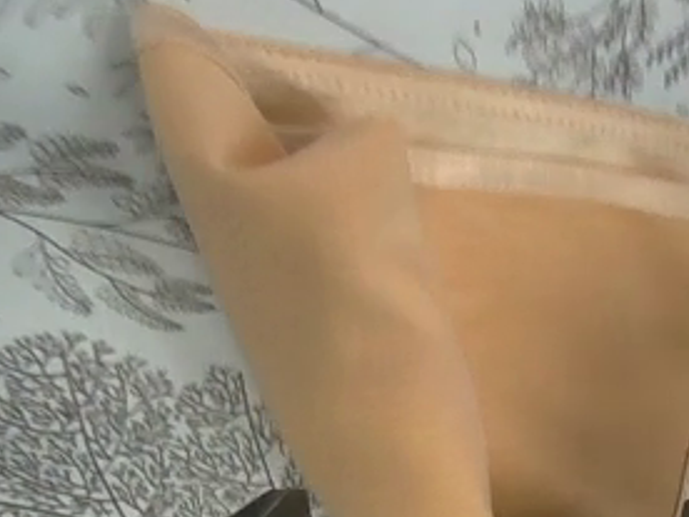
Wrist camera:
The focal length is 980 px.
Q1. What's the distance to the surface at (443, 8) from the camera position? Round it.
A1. Approx. 21 cm.

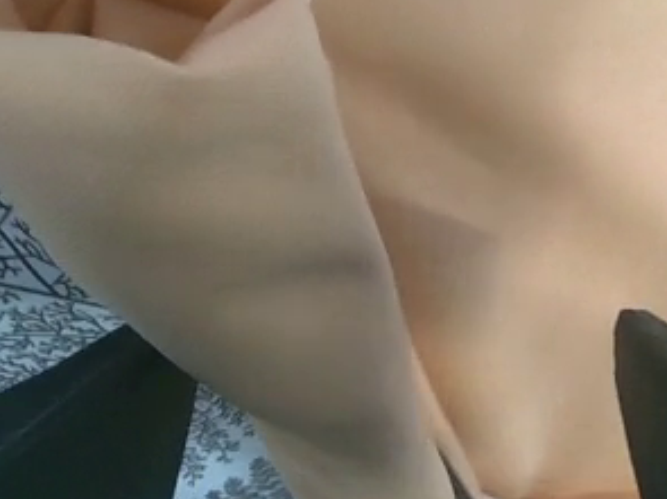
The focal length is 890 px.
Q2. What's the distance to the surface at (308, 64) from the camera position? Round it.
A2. Approx. 10 cm.

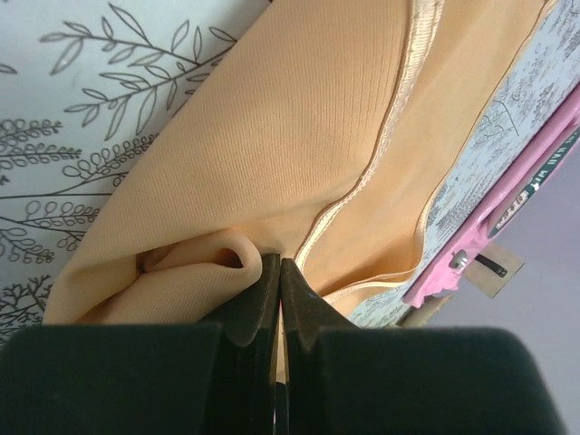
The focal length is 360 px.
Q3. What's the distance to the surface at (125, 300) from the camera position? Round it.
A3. Approx. 9 cm.

